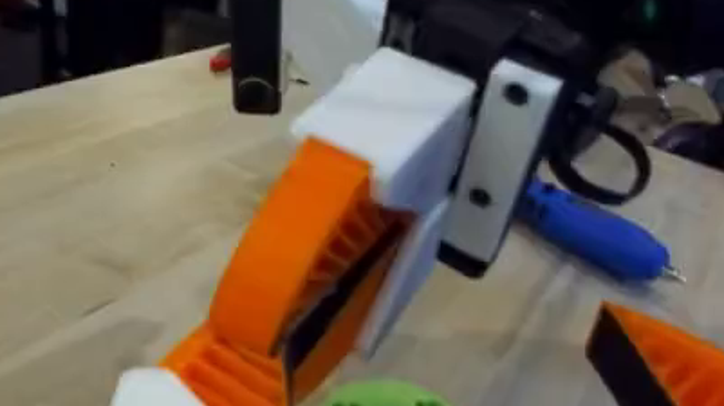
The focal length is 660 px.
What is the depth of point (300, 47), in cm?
30.1
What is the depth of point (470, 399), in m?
0.43
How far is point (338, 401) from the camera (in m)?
0.38
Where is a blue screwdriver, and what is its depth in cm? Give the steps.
Location: (591, 231)
Endpoints: (591, 262), (615, 216)
Span in pixels = √((615 − 591)² + (262 − 216)²) = 52 px
True span ≈ 4.5 cm
Distance = focal length × true span ÷ span in pixels = 660 × 4.5 ÷ 52 = 57.1 cm
